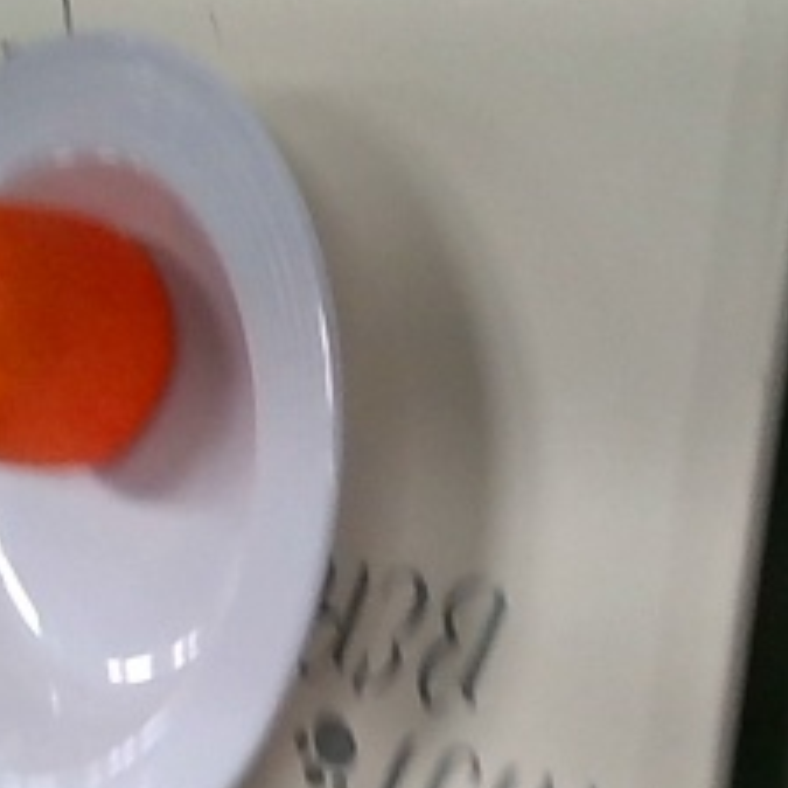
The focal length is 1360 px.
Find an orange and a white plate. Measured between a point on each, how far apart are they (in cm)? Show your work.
Orange: pixel (33, 323), depth ≈ 32.5 cm
White plate: pixel (57, 646), depth ≈ 39.7 cm
Difference across the image ≈ 8.5 cm
Depth difference = 39.7 - 32.5 = 7.2 cm
Straight-line distance = sqrt(difference across the image^2 + depth difference^2) = sqrt(8.5^2 + 7.2^2) = 11.1 cm
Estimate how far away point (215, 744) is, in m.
0.312
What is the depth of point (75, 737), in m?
0.373
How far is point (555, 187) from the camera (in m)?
0.300
